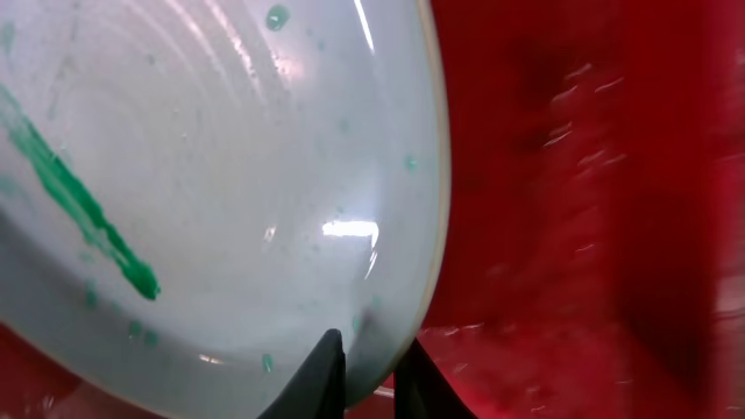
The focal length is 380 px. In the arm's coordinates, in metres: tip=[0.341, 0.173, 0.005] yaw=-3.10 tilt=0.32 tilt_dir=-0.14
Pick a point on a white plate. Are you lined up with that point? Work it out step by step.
White plate: pixel (226, 170)
Where the gripper would land: (368, 346)
Error right in the picture ≈ -0.038 m
Error up in the picture ≈ 0.042 m
Picture right, in the arm's axes = (cos(yaw), sin(yaw)) = (cos(-3.10), sin(-3.10)) = (-0.999, -0.042)
Picture up, in the arm's axes = (-sin(yaw), cos(yaw)) = (0.042, -0.999)
Move = error right × picture right + error up × picture up = -0.038 × (-0.999, -0.042) + 0.042 × (0.042, -0.999) = (0.040, -0.040) m
New position = tip + move = (0.341, 0.173) + (0.040, -0.040) = (0.381, 0.133) m
Length of the move = √(0.040² + (-0.040)²) = 0.057 m
Lined up (within 0.02 m)? 0.057 ≥ 0.02, so no
